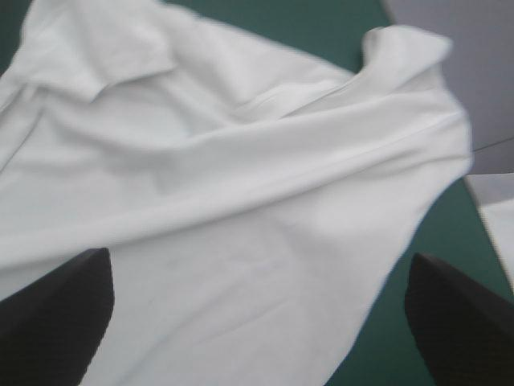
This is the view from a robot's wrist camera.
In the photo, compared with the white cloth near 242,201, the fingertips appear lower.
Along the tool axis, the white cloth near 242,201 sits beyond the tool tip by 21.6 centimetres.
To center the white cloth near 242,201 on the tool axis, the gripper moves 1.4 centimetres to the left and 7.3 centimetres down.
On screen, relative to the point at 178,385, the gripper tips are higher.
